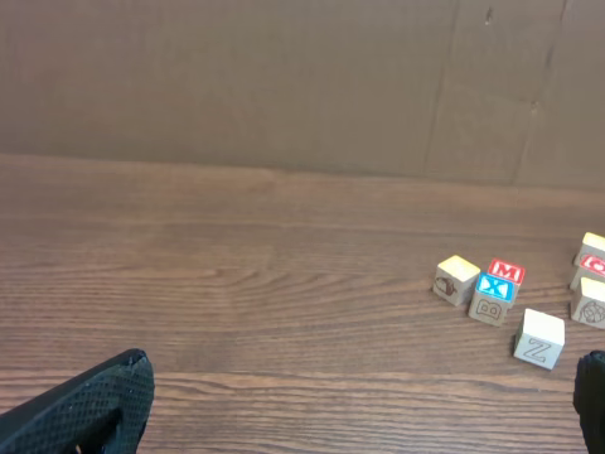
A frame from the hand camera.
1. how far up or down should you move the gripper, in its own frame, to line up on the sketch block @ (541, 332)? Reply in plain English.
The TCP, moving up or down in the gripper's own frame to center on the sketch block @ (541, 332), needs to go 140mm down.
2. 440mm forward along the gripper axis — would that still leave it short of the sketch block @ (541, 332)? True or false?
false
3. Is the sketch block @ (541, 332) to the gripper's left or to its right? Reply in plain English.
To line up with the sketch block @ (541, 332), the gripper must shift right.
